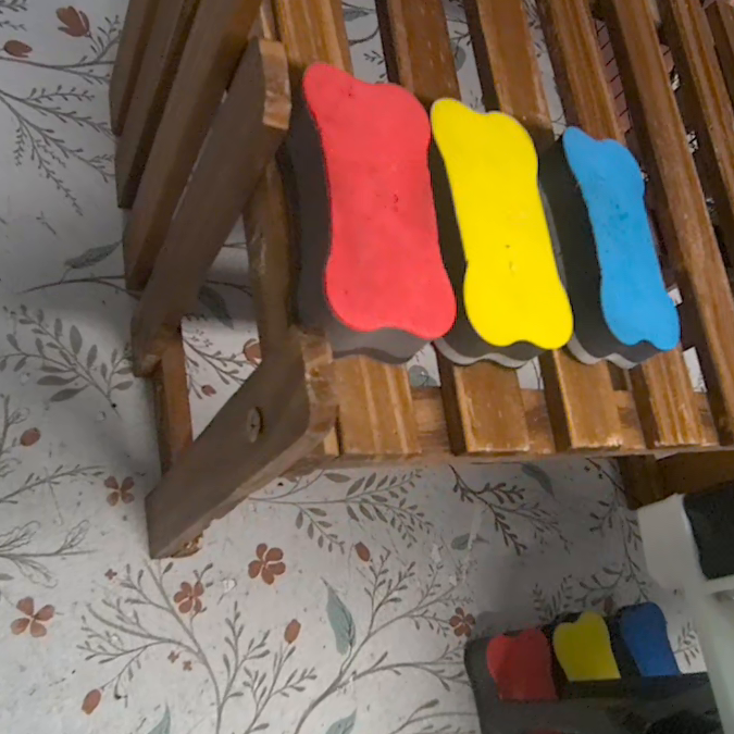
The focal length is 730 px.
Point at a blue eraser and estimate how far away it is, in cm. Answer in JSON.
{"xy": [639, 622], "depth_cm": 38.4}
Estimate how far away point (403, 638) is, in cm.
33.7
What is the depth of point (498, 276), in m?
0.196
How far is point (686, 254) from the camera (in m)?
0.278
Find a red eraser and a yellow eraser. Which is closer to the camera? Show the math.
Red eraser: pixel (385, 273), depth ≈ 17.6 cm
Yellow eraser: pixel (515, 300), depth ≈ 19.8 cm
Depths: 17.6 < 19.8
Closer to the camera: red eraser
